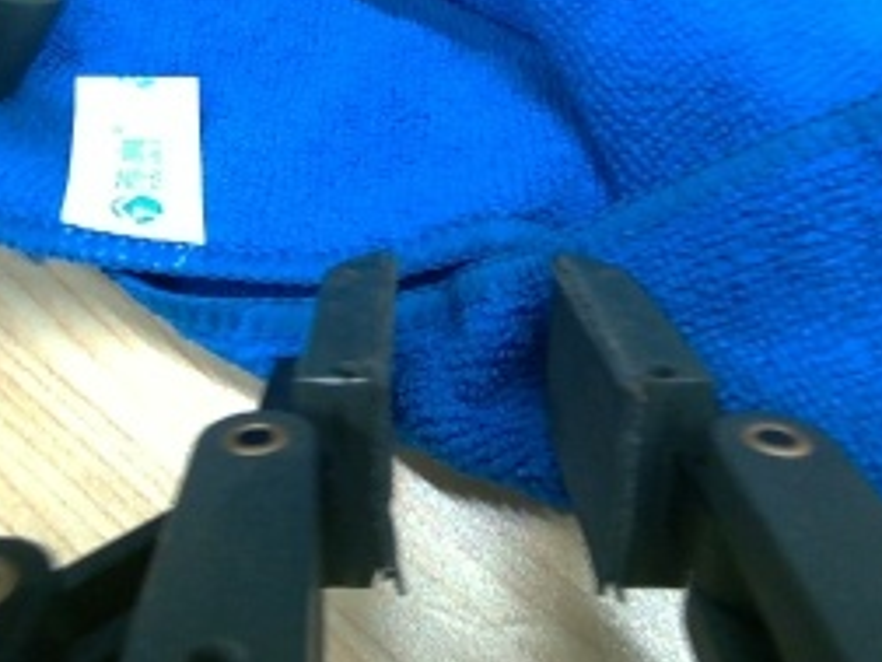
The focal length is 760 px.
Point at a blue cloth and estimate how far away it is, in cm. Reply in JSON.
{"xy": [740, 68], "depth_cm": 11.4}
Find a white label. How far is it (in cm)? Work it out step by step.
Pixel: (134, 190)
Endpoints: (71, 161), (197, 161)
Size in the image = 197 - 71 = 126 px
Actual size ≈ 1.8 cm
Depth = focal length · actual size / size in the image = 760 · 1.8 / 126 = 10.9 cm
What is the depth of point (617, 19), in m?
0.119
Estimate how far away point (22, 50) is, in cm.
10.3
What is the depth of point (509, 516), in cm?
10.4
